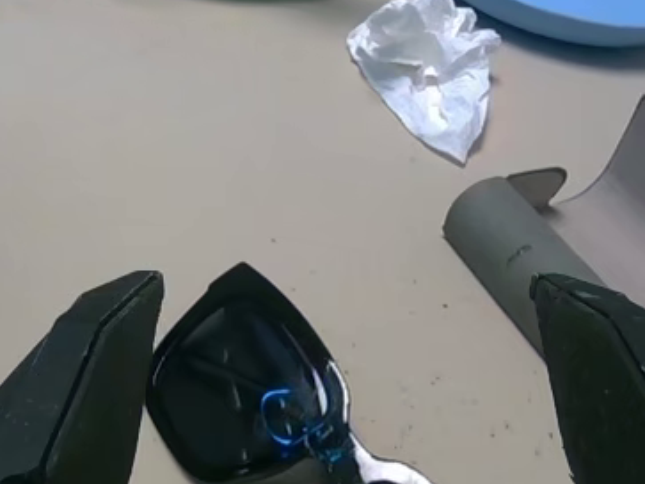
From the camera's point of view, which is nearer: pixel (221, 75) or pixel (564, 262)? Between pixel (564, 262) and pixel (221, 75), the nearer to the camera turns out to be pixel (564, 262).
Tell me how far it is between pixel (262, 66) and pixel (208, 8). The distance separating pixel (262, 66) and pixel (208, 8) is roughly 5.7 centimeters.
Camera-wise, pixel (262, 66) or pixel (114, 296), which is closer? The nearer to the camera, of pixel (262, 66) and pixel (114, 296), is pixel (114, 296).
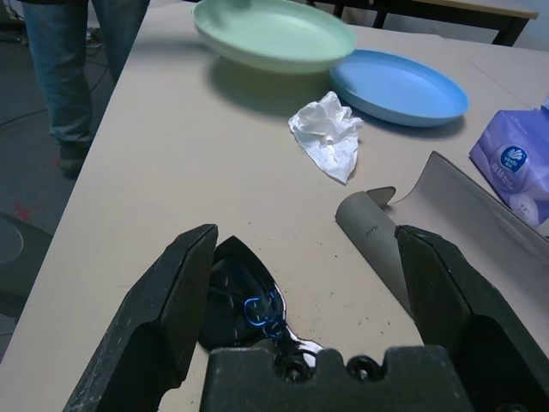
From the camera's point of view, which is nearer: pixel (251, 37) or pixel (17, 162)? Between pixel (17, 162) and pixel (251, 37), the nearer to the camera turns out to be pixel (251, 37).
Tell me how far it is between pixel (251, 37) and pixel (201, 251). The distance separating pixel (251, 37) and pixel (201, 251) is roughly 37.7 centimeters.
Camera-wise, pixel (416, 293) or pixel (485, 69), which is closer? The nearer to the camera, of pixel (416, 293) and pixel (485, 69), is pixel (416, 293).
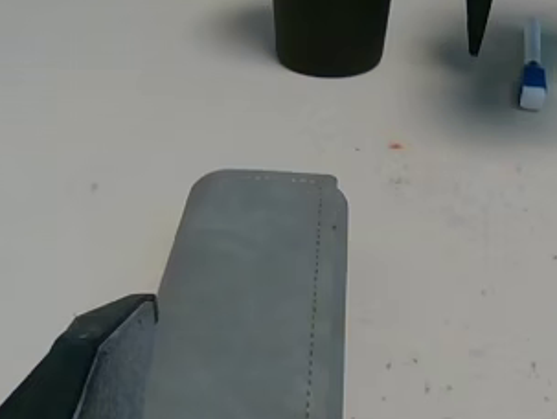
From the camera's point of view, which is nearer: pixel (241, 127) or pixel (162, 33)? Between pixel (162, 33) and pixel (241, 127), the nearer to the camera turns out to be pixel (241, 127).
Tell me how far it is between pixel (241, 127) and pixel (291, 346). The distance separating pixel (241, 127) and pixel (291, 346) is roughly 16.7 centimeters.
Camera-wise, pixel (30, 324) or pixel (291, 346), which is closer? The nearer to the camera, of pixel (30, 324) and pixel (291, 346), is pixel (291, 346).
